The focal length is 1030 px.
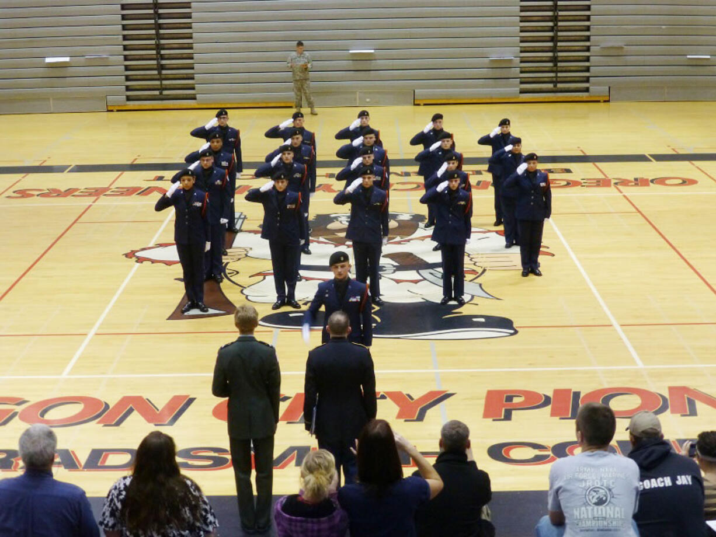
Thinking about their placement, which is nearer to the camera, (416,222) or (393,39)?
(416,222)

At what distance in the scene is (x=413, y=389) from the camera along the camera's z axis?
938 centimetres

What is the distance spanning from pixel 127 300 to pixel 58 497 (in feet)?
25.7

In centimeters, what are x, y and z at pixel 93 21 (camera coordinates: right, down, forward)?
(-714, -668, 2786)

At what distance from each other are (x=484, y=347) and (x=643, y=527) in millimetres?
5588

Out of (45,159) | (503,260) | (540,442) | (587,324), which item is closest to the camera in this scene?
(540,442)

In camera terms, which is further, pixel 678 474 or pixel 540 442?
pixel 540 442

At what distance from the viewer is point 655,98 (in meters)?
28.1

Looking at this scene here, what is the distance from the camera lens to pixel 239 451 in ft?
22.0

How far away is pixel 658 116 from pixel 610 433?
2190 cm

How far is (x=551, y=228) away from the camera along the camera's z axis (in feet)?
50.0

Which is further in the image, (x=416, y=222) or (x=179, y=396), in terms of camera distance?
(x=416, y=222)

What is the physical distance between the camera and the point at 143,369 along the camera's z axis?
10047 mm

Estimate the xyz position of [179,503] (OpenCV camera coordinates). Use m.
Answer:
(-0.78, 1.03, 4.51)

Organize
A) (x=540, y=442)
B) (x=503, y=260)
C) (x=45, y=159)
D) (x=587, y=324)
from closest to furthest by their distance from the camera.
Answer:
1. (x=540, y=442)
2. (x=587, y=324)
3. (x=503, y=260)
4. (x=45, y=159)

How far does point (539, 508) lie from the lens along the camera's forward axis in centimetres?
705

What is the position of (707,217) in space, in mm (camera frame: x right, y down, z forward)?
(5250, -768, 15492)

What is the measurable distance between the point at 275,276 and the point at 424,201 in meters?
1.94

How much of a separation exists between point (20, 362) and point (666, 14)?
22474 millimetres

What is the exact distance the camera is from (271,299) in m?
12.3

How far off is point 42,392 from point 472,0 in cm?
2104

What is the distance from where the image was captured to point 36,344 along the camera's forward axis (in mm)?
10828

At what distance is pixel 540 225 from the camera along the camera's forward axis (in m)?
12.9
